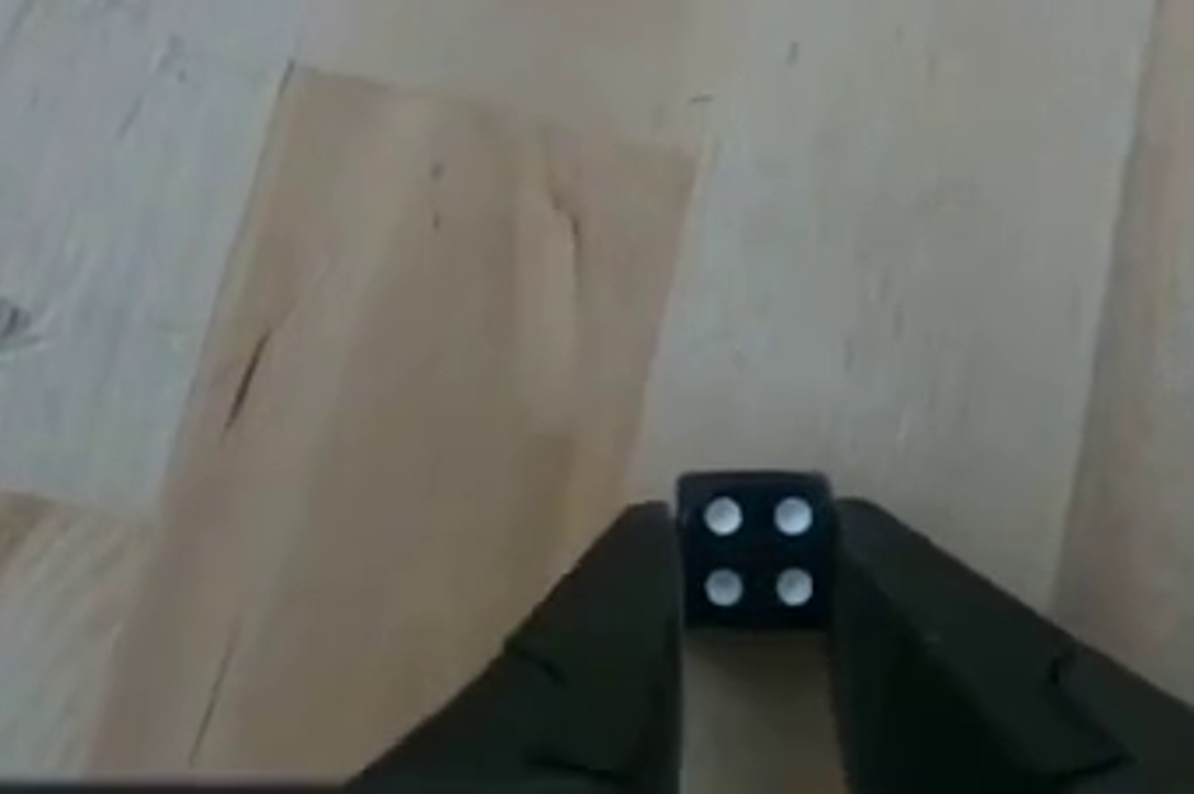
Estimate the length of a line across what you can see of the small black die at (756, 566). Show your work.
Real span: about 1.4 cm
Edge pixels: (756, 473), (756, 631)
Span in the image = 631 - 473 = 158 px
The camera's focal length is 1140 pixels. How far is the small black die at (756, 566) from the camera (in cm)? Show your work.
Depth = focal length * real span / span in the image = 1140 * 1.4 / 158 = 10.1 cm
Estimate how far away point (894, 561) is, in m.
0.091
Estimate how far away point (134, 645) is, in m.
0.104
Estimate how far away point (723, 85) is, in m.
0.113
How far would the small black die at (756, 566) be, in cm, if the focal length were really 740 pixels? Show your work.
Depth = focal length * real span / span in the image = 740 * 1.4 / 158 = 6.6 cm
